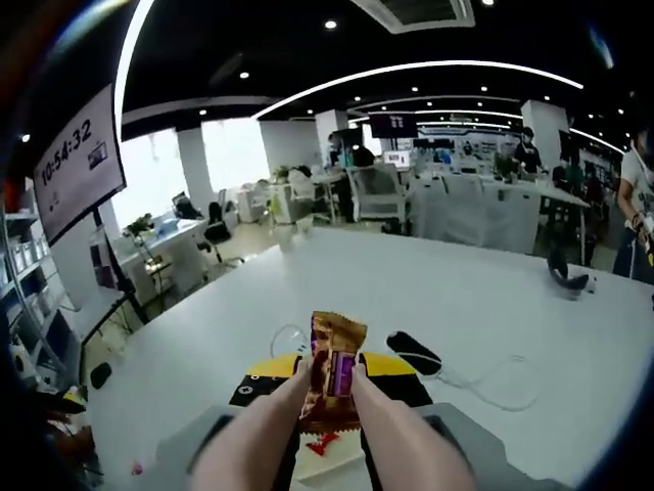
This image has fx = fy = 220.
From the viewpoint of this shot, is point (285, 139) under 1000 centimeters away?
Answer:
Yep
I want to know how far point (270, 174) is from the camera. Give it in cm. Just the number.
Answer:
533
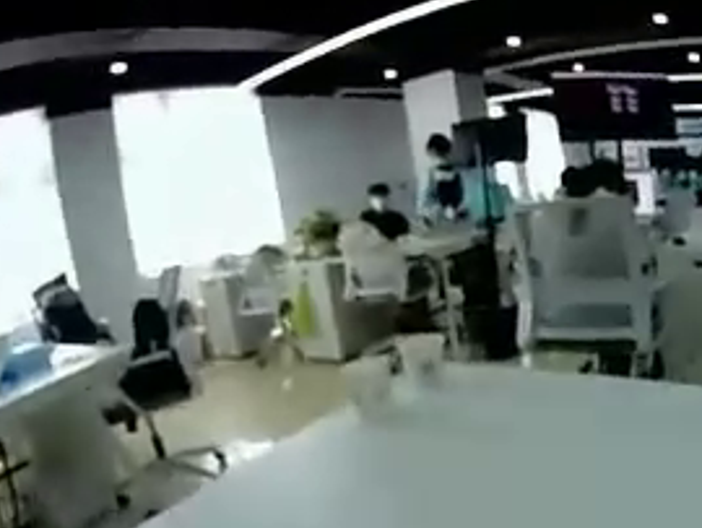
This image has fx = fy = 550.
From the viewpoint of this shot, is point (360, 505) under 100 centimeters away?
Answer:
Yep
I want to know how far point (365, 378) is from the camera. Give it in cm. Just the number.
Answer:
77
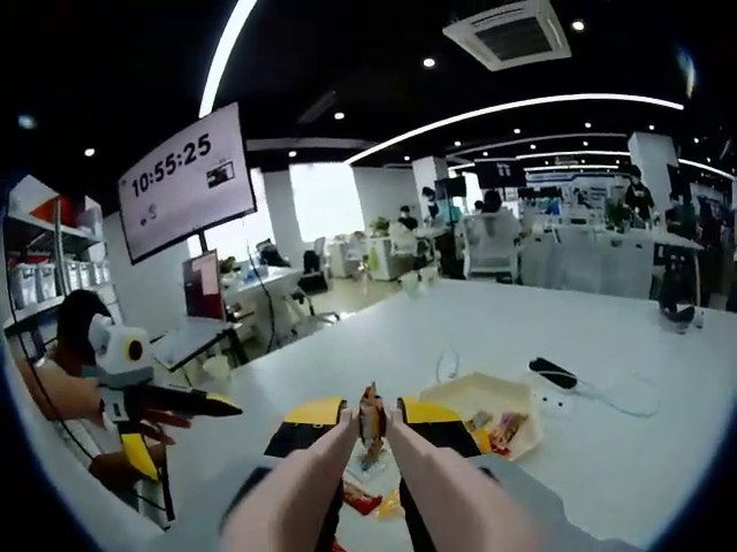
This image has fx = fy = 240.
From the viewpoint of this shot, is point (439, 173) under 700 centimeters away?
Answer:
Yep
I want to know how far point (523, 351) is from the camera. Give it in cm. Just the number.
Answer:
47
